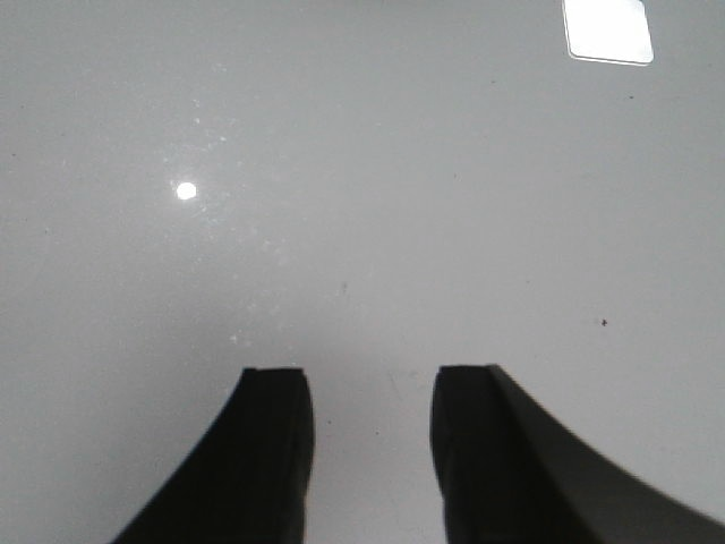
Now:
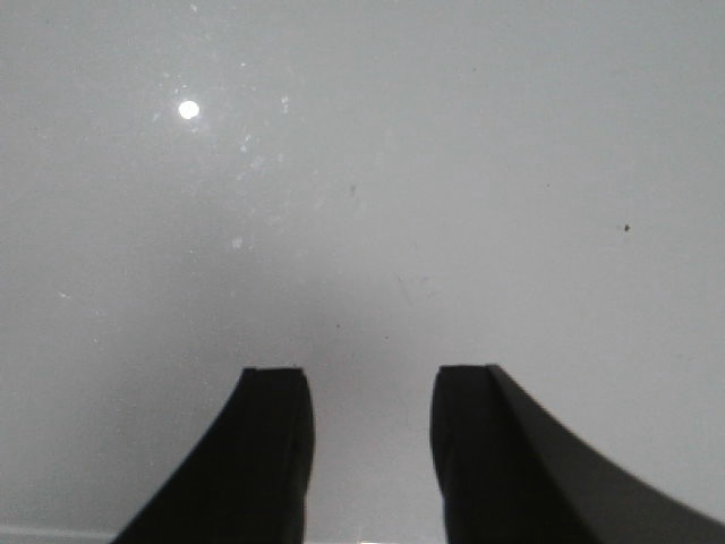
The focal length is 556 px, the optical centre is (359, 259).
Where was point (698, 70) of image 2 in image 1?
[662, 174]
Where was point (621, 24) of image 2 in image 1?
[588, 133]
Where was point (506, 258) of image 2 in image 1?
[491, 353]
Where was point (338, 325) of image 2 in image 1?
[329, 421]
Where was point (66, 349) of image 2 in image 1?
[61, 448]
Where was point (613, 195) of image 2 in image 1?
[589, 291]
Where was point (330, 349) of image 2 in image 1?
[321, 446]
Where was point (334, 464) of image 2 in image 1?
out of view
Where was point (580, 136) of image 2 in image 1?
[556, 236]
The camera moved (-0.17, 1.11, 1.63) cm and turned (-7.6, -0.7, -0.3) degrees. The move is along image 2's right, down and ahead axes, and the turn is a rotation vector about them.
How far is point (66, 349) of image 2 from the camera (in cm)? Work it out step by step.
Match in image 1: (61, 448)
Lens distortion: small
With the camera's turn undone = (61, 448) rotated by (7.6, 0.7, 0.3) degrees = (79, 366)
Disparity in y = 366 − 349 = 17 px
Pixels from centre = 366 − 259 = 107 px
Depth = (focal length × move down − pixels from centre × move ahead) ÷ disparity = (556 × 1.11 − 107 × 1.63) ÷ 17 = (617.16 − 174.41) ÷ 17 = 442.75 ÷ 17 = 26.0 cm
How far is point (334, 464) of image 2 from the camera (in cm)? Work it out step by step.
Match in image 1: out of view, so can't triangulate
Estimated depth ≈ 26.4 cm
